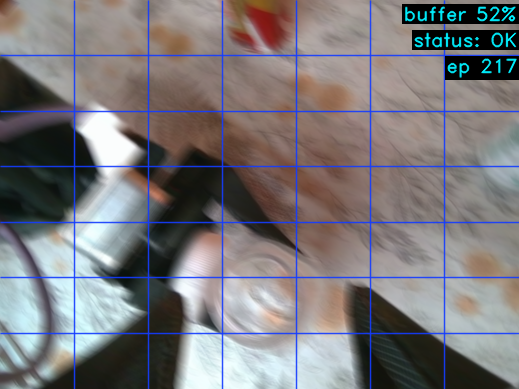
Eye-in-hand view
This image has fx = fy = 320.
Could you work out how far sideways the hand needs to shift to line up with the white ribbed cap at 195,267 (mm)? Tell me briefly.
It's 29 millimeters left.

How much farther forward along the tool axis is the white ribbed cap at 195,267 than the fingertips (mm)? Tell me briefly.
Around 32 millimeters to go.

